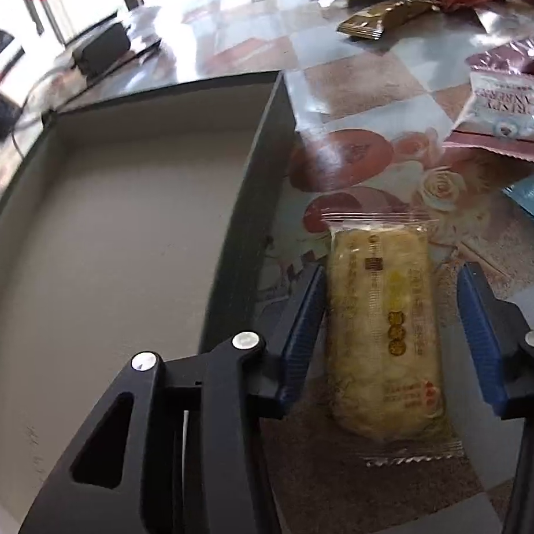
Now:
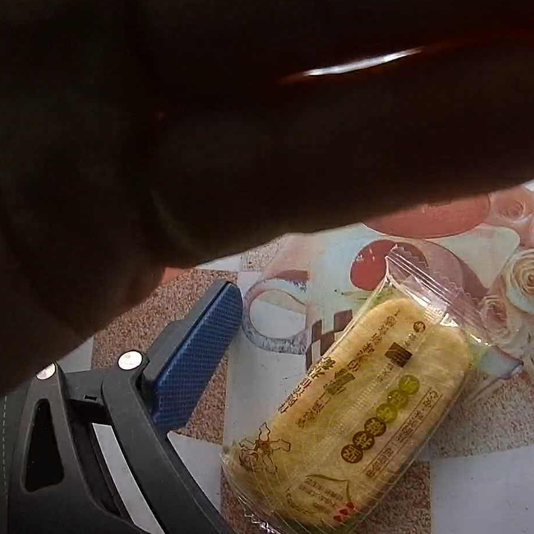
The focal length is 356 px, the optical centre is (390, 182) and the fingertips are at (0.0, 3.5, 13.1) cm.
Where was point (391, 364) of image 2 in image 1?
[374, 271]
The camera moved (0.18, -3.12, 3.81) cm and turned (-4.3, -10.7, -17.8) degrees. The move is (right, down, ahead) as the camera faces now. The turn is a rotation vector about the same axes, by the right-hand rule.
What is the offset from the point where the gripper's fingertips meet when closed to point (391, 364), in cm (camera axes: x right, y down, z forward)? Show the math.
In image 1: (374, 271)
Lens distortion: too large to triangulate
Estimated depth ≈ 8.7 cm
Right of the camera ≈ 0.0 cm
Down from the camera ≈ 4.9 cm
Offset = (right, down, depth) − fingertips = (0.0, 4.9, 8.7) − (0.0, 3.5, 13.1) = (0.0, 1.4, -4.4) cm
Between the fingers? maybe
